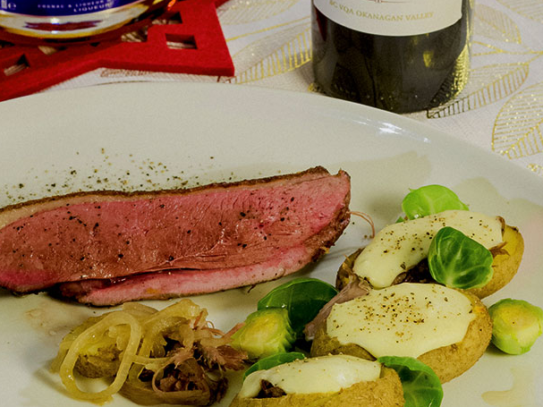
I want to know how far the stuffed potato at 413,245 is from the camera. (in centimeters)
62.2 cm
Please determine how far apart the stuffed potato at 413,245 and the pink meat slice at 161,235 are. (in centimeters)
10.9 cm
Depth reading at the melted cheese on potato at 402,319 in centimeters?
58.0 cm
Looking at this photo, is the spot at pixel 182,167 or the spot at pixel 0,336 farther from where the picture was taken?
the spot at pixel 182,167
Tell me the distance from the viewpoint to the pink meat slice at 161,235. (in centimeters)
65.0 cm
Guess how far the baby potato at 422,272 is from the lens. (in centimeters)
61.7 cm
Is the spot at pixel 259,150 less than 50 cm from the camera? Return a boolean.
false
